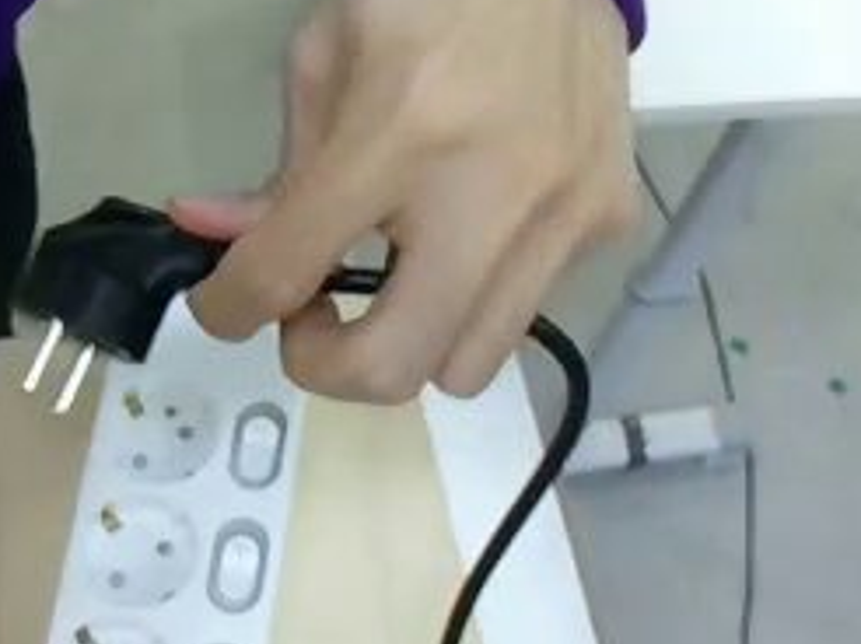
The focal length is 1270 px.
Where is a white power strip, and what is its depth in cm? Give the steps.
Position in the image: (169, 582)
Opposite edges: (68, 542), (275, 576)
Apparent size = √((275 - 68)² + (576 - 542)²) = 210 px
Physical size ≈ 6.7 cm
Distance from the camera = focal length × physical size / apparent size = 1270 × 6.7 / 210 = 40.5 cm
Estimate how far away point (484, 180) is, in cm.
26.8
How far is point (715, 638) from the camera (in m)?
1.384
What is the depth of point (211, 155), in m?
1.579
